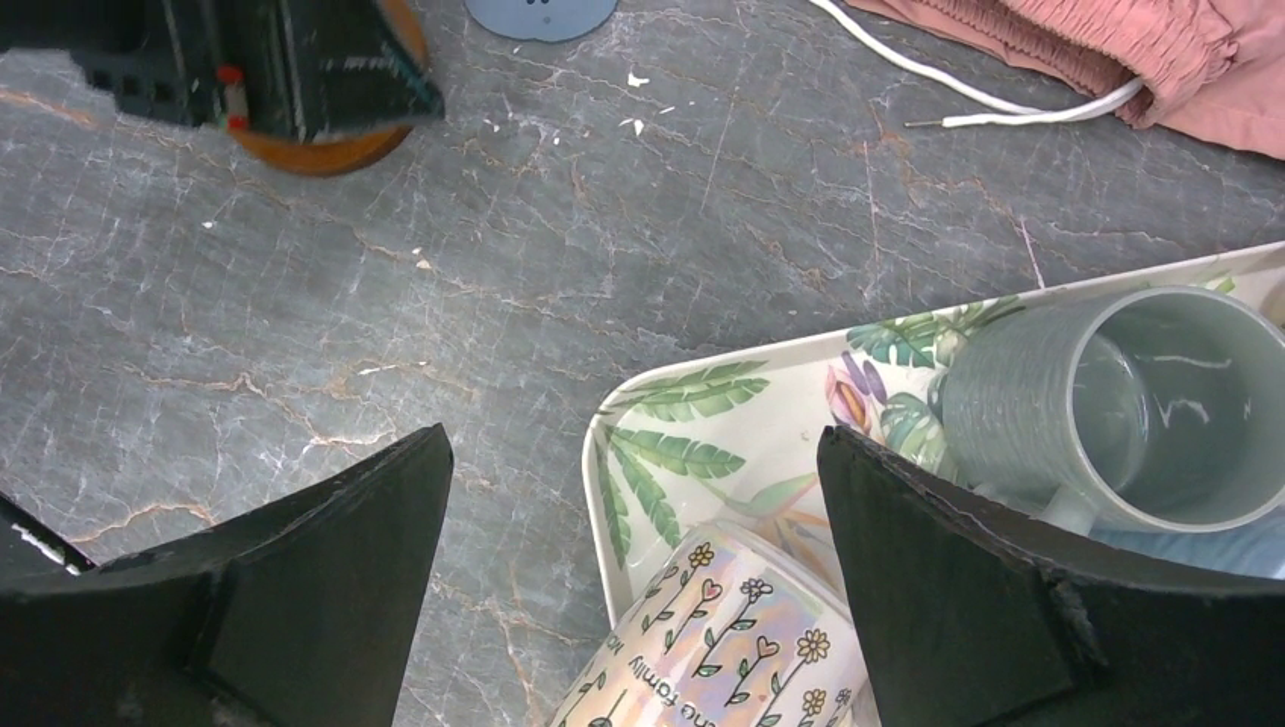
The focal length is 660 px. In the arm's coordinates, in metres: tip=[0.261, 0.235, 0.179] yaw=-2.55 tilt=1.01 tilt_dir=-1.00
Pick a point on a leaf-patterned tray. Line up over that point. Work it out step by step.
Leaf-patterned tray: pixel (702, 432)
Going straight down, the gripper lands at: (628, 441)
Gap right in the picture ≈ 0.036 m
Gap up in the picture ≈ 0.005 m
Picture right, in the arm's axes = (cos(yaw), sin(yaw)) = (cos(-2.55), sin(-2.55)) = (-0.830, -0.558)
Picture up, in the arm's axes = (-sin(yaw), cos(yaw)) = (0.558, -0.830)
Move = gap right × picture right + gap up × picture up = 0.036 × (-0.830, -0.558) + 0.005 × (0.558, -0.830) = (-0.027, -0.024) m
New position = tip + move = (0.261, 0.235) + (-0.027, -0.024) = (0.234, 0.211) m
Distance to move = √((-0.027)² + (-0.024)²) = 0.036 m
Lined up before moving (within 0.02 m)? 0.036 ≥ 0.02, so no
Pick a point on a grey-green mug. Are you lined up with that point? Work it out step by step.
Grey-green mug: pixel (1113, 393)
Going straight down, the gripper lands at: (628, 441)
Gap right in the picture ≈ 0.231 m
Gap up in the picture ≈ 0.022 m
Picture right, in the arm's axes = (cos(yaw), sin(yaw)) = (cos(-2.55), sin(-2.55)) = (-0.830, -0.558)
Picture up, in the arm's axes = (-sin(yaw), cos(yaw)) = (0.558, -0.830)
Move = gap right × picture right + gap up × picture up = 0.231 × (-0.830, -0.558) + 0.022 × (0.558, -0.830) = (-0.179, -0.147) m
New position = tip + move = (0.261, 0.235) + (-0.179, -0.147) = (0.082, 0.088) m
Distance to move = √((-0.179)² + (-0.147)²) = 0.232 m
Lined up (within 0.02 m)? 0.232 ≥ 0.02, so no
